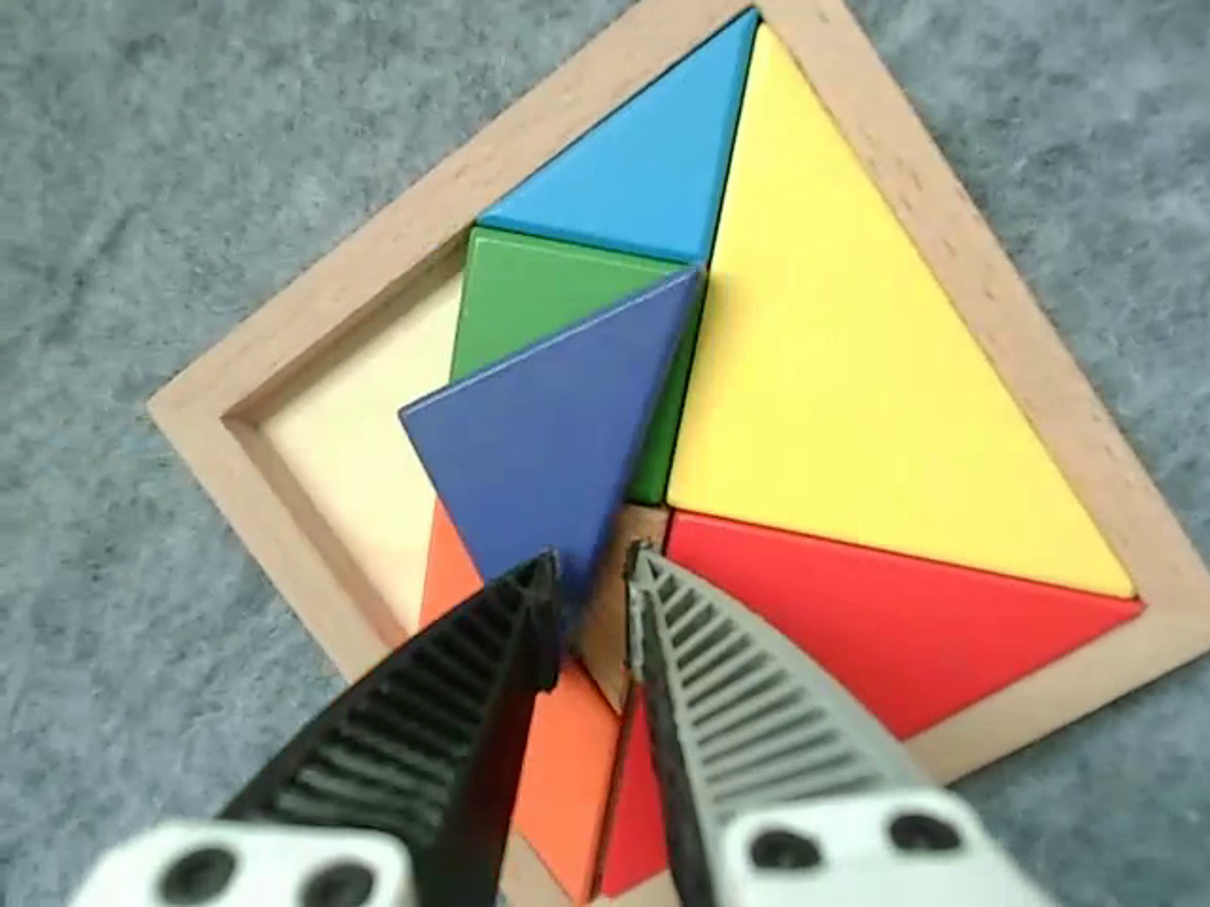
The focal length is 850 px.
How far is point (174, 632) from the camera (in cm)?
15.5
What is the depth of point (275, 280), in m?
0.141
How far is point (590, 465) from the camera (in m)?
0.119
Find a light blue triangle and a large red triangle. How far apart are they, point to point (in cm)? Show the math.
Light blue triangle: at (636, 161), depth ≈ 12.0 cm
Large red triangle: at (908, 616), depth ≈ 12.6 cm
Gap across the image ≈ 7.6 cm
Depth gap = 12.6 - 12.0 = 0.6 cm
Total distance = √(gap across the image² + depth gap²) = √(7.6² + 0.6²) = 7.6 cm
